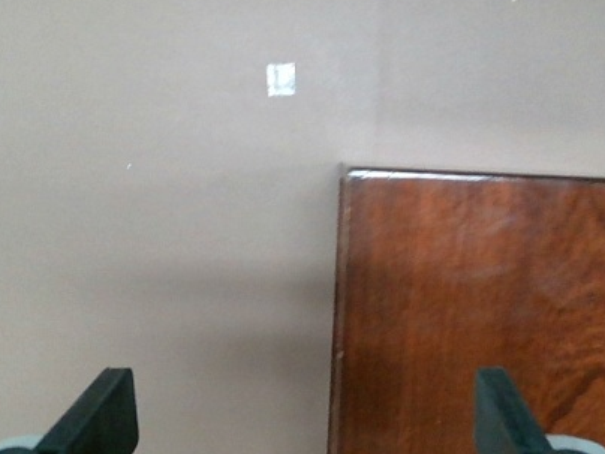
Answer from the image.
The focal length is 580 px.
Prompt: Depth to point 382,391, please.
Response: 353 millimetres

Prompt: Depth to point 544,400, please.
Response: 352 millimetres

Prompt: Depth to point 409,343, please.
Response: 349 millimetres

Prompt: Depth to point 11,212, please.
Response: 561 millimetres

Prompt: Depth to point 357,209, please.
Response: 339 millimetres

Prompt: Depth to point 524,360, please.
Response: 349 millimetres

